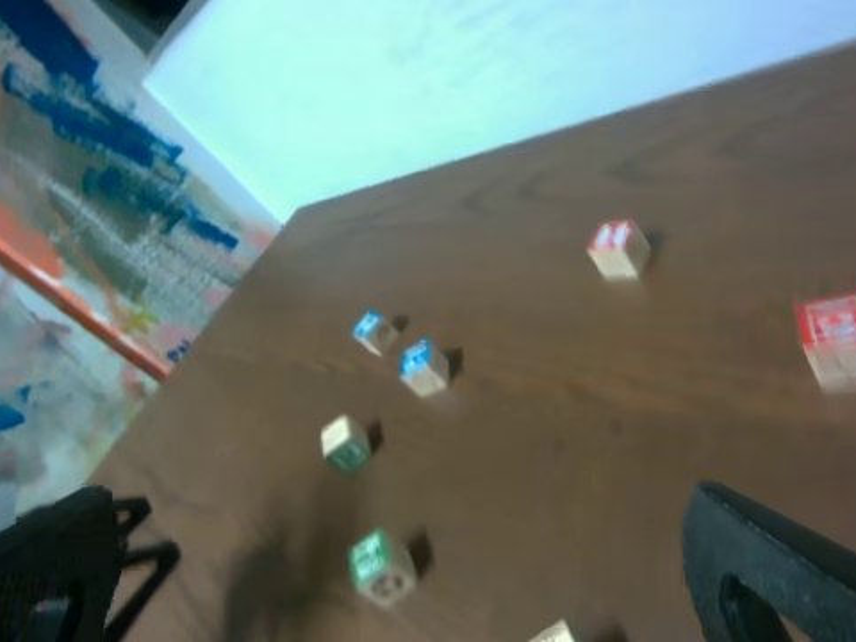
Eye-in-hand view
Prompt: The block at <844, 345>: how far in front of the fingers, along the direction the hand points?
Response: 17.1 cm

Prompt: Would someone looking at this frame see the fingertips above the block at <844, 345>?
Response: no

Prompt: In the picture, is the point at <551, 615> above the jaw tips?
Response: no

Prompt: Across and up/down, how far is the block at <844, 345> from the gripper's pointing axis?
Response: 21.3 cm to the right, then 5.3 cm down

